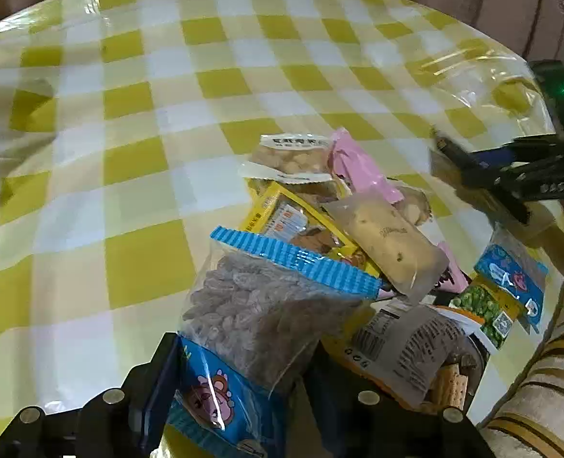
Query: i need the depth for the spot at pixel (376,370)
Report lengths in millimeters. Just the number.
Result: 126
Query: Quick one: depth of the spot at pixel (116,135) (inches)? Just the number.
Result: 9.8
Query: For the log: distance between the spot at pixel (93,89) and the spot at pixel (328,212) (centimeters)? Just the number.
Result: 30.4
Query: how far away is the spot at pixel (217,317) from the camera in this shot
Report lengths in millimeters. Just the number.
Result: 103
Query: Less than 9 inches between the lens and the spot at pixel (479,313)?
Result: Yes
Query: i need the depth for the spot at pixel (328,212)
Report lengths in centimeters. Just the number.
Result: 17.3
